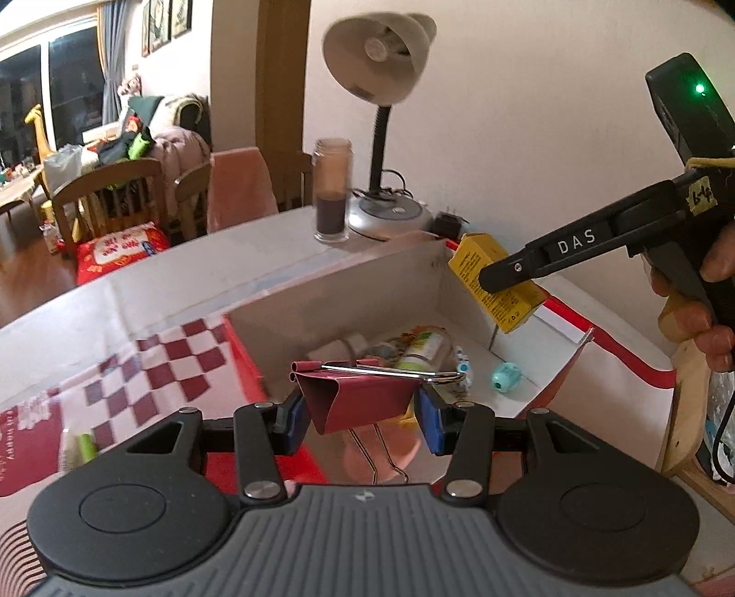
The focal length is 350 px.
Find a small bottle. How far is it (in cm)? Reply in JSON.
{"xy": [333, 154], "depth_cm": 49.6}
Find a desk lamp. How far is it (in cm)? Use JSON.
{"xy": [376, 54], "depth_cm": 37.2}
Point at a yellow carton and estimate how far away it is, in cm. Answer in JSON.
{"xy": [511, 305], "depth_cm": 22.0}
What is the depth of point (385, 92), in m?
0.40
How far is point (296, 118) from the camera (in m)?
2.04
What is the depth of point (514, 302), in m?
0.22
